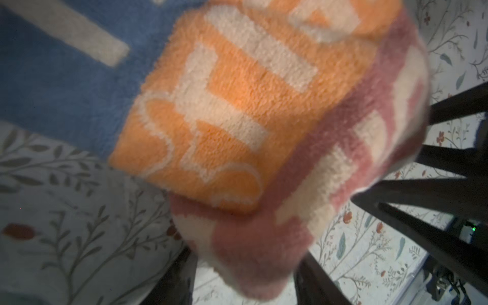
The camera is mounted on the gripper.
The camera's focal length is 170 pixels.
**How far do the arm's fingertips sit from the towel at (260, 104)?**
3 inches

